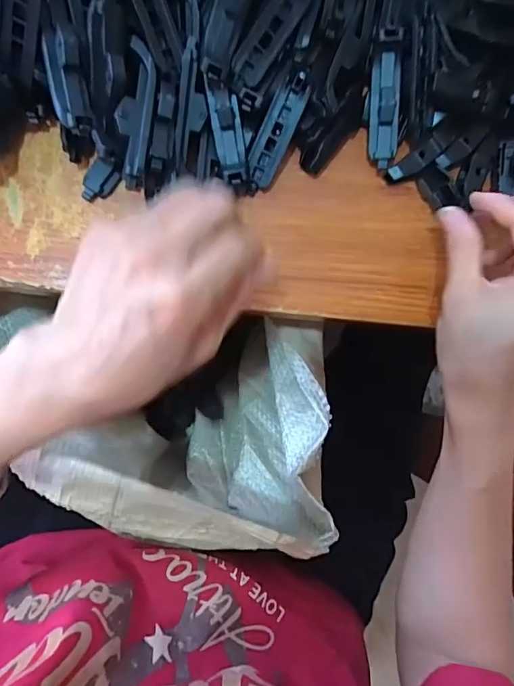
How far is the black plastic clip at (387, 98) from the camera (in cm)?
28.4
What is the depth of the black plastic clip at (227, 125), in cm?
26.9
